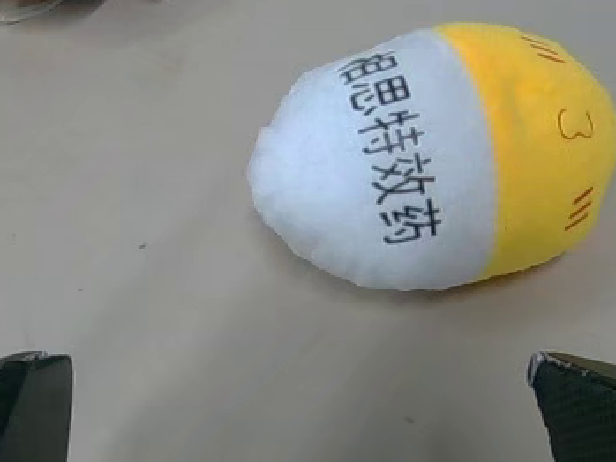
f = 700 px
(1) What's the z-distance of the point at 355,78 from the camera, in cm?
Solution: 17.1 centimetres
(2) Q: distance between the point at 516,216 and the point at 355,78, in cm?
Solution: 4.9 centimetres
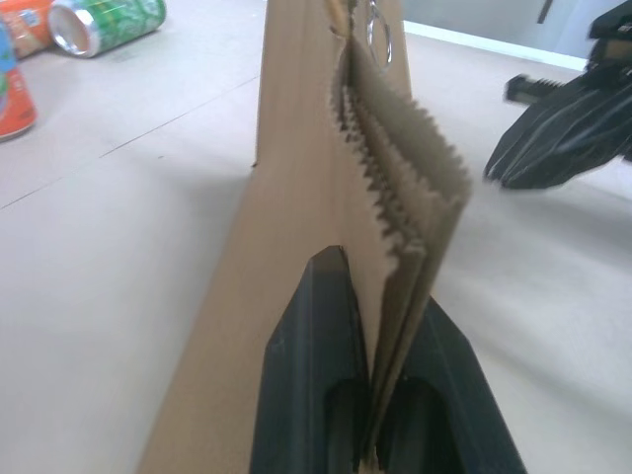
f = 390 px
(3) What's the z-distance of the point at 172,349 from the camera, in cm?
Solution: 17.1 centimetres
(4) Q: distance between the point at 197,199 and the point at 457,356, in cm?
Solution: 22.0 centimetres
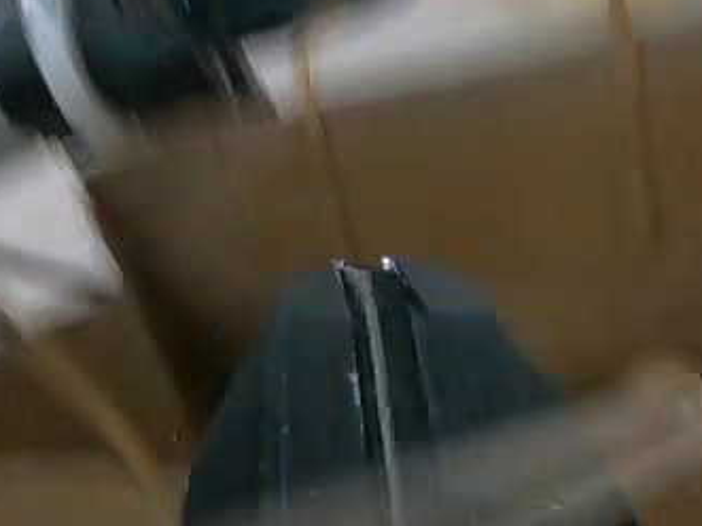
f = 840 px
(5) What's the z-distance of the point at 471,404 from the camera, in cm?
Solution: 7.0 centimetres
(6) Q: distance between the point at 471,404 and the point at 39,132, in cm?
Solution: 21.5 centimetres
